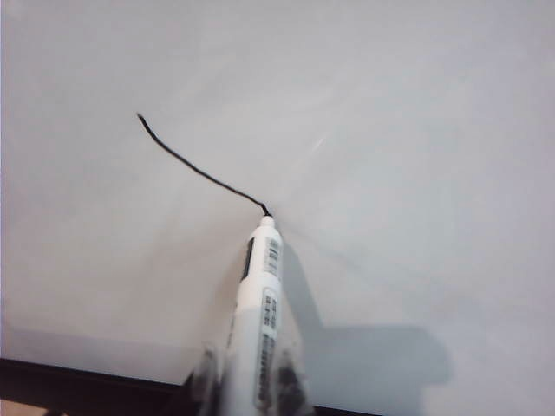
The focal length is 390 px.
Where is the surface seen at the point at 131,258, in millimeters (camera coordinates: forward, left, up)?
(241, 92, -32)

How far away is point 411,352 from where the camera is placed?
217 millimetres

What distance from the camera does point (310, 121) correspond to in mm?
158

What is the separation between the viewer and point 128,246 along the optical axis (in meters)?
0.24

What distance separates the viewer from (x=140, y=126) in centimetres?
18.5

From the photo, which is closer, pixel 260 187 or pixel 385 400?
pixel 260 187

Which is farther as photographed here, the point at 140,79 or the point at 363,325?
the point at 363,325

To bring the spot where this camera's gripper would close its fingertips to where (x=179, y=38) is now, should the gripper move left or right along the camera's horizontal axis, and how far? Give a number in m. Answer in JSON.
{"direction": "left", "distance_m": 0.032}

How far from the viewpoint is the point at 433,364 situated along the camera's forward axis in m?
0.22

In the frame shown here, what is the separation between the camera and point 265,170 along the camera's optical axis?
17.7 centimetres

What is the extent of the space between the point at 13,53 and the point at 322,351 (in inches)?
8.87

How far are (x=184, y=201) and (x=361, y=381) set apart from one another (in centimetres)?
15.5

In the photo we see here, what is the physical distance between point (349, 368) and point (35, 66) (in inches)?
9.19

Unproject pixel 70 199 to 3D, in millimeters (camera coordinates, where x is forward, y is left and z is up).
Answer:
(226, 121, 4)

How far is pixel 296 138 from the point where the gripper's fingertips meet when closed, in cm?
9.5

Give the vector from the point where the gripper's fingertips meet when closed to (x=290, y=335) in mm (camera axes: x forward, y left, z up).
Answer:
(144, -14, -41)

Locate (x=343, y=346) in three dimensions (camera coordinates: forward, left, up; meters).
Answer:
(0.231, -0.036, -0.082)

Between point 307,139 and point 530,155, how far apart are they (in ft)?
0.27

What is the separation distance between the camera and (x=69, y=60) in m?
0.18

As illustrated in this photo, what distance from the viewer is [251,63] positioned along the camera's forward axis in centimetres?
15.2

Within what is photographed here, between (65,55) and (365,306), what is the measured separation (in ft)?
0.61

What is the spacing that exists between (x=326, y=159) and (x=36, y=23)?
138 mm

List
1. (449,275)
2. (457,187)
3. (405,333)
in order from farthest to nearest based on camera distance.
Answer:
(405,333)
(449,275)
(457,187)

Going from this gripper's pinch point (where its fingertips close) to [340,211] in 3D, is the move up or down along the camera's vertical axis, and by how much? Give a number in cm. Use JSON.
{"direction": "up", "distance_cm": 3.5}

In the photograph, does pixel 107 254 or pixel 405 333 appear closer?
pixel 405 333

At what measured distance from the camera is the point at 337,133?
0.16m

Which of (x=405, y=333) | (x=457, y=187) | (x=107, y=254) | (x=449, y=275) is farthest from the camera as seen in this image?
(x=107, y=254)
